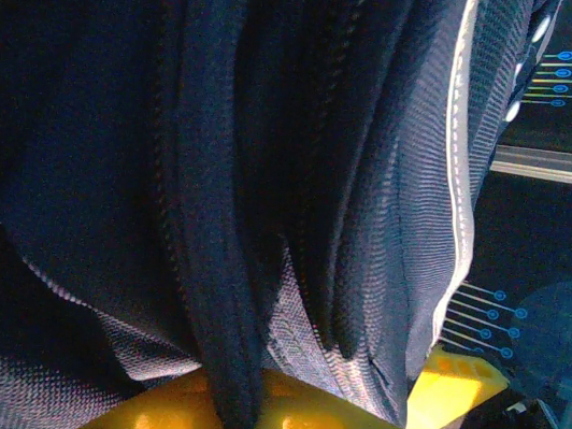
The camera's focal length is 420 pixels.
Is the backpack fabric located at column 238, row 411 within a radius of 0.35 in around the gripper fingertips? Nope
